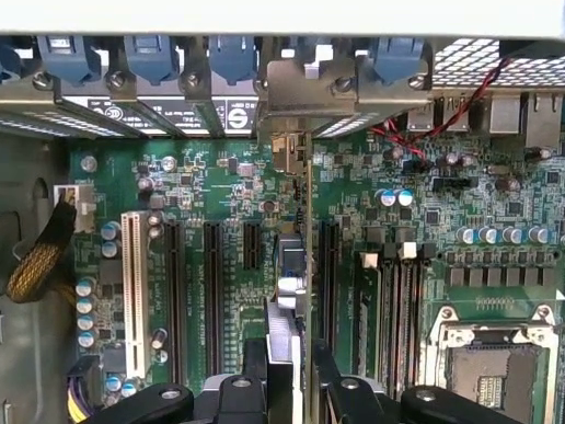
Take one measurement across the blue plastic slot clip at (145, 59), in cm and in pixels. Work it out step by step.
Actual span ~ 1.2 cm
Edge pixels: (126, 59), (177, 59)
Span in pixels = 177 - 126 = 51 px
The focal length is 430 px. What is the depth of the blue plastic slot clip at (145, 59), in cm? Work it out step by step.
Depth = focal length * actual span / span in pixels = 430 * 1.2 / 51 = 10.1 cm
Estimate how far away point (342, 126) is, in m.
0.165
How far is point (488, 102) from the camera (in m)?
0.201
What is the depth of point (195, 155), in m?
0.226
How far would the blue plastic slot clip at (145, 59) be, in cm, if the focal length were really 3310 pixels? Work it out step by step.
Depth = focal length * actual span / span in pixels = 3310 * 1.2 / 51 = 77.9 cm
